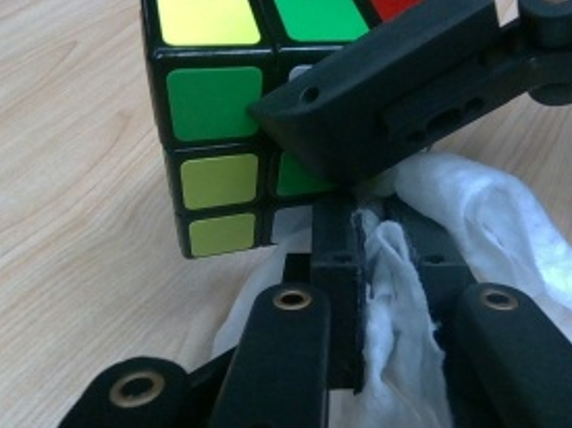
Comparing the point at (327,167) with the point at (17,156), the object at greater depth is the point at (17,156).
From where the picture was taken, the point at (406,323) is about 3.1 inches away.
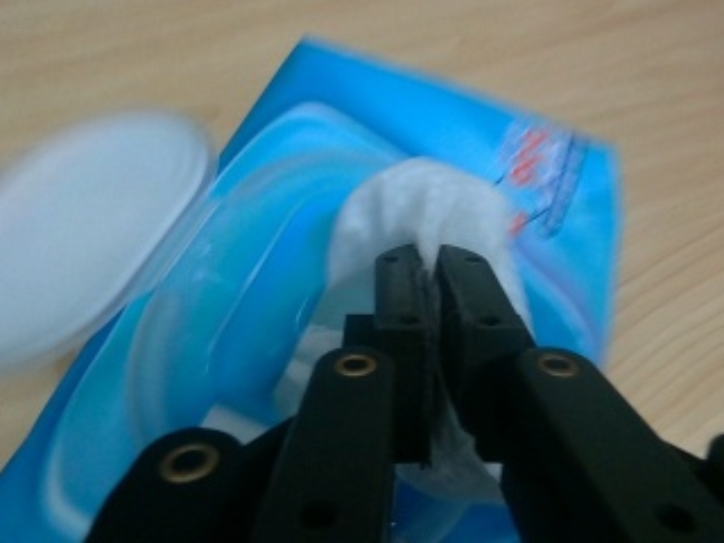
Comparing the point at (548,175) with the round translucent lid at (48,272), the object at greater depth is the round translucent lid at (48,272).
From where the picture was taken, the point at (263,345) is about 4.1 inches away.
